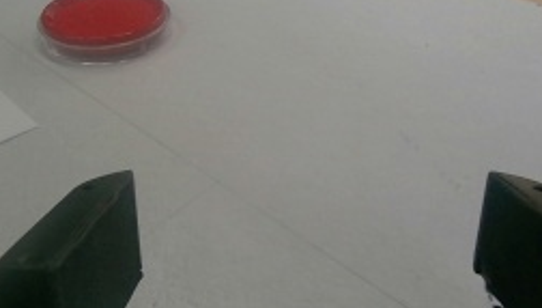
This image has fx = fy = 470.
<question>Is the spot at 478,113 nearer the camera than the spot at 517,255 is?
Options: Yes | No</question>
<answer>No</answer>
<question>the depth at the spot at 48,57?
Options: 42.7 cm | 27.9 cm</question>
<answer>27.9 cm</answer>
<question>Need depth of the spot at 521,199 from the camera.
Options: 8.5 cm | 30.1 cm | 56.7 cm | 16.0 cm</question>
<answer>8.5 cm</answer>
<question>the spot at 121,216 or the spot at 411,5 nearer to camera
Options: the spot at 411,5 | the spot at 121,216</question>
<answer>the spot at 121,216</answer>
